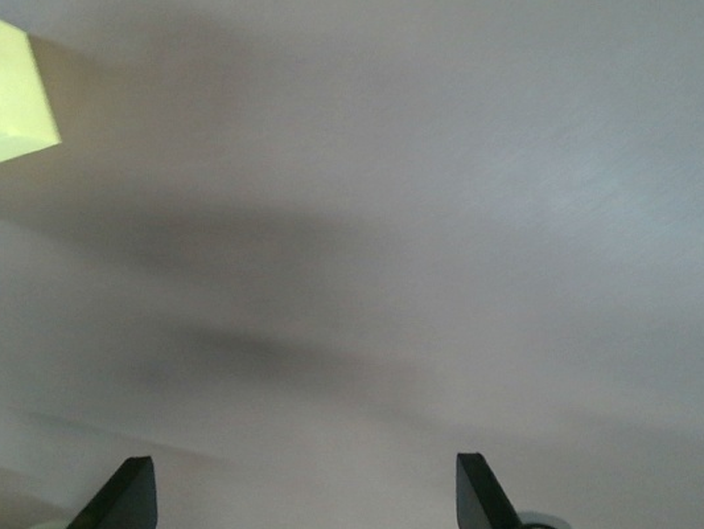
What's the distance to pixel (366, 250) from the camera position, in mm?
263 mm
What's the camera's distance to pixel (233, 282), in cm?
27.0 cm
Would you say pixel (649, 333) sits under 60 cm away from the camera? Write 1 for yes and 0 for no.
1
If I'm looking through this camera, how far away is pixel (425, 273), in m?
0.262 m
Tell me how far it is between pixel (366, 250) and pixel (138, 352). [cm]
13.7 cm
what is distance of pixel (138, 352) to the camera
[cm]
27.6 cm
